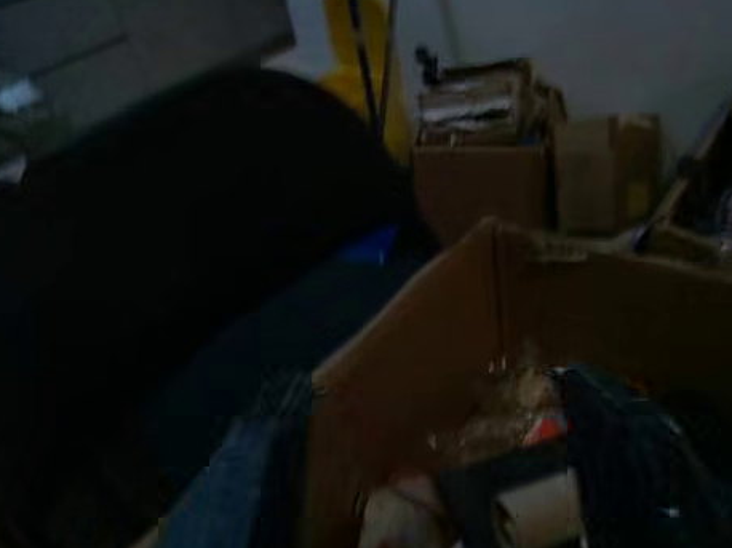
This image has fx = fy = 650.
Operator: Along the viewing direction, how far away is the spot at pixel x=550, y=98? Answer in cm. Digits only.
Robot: 129.2
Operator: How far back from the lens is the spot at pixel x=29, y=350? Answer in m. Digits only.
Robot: 0.452
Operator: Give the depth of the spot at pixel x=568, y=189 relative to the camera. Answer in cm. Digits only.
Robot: 115.3
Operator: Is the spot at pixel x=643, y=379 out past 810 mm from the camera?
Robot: no
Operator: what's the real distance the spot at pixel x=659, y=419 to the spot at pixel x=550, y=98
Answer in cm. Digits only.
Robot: 130.3
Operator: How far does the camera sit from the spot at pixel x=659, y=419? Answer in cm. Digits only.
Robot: 8.6
